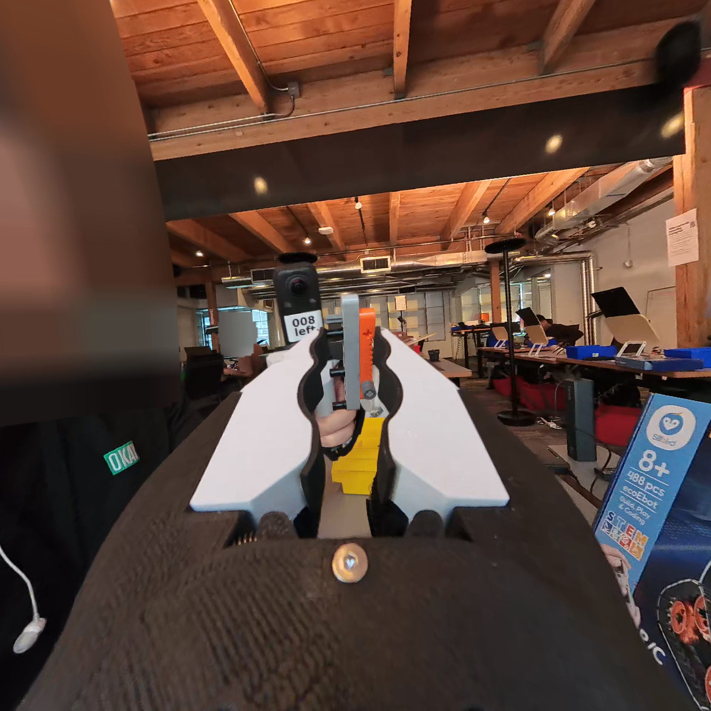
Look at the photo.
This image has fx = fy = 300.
Query: From where this photo was taken, how far away is the spot at column 681, row 84 (m)? A rough figure will do. Format: JSON
Result: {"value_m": 2.4}
Query: How much more distant from the viewpoint is the spot at column 662, row 84 than the spot at column 701, row 627 (m)? A rough figure will do. Format: JSON
Result: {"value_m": 2.2}
Query: Report the depth value at the spot at column 701, row 184. (Unit: m) A rough figure will do. Format: JSON
Result: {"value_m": 2.5}
Query: I want to know how far the spot at column 195, row 364 is from the camera. (Unit: m) A rough figure will do. Format: JSON
Result: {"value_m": 2.4}
Query: the depth at the spot at column 675, row 123 (m)? A rough figure will do. Format: JSON
Result: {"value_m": 2.5}
Query: Tell me if the spot at column 663, row 227 is nearer to the camera than 10 m. Format: JSON
Result: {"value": true}
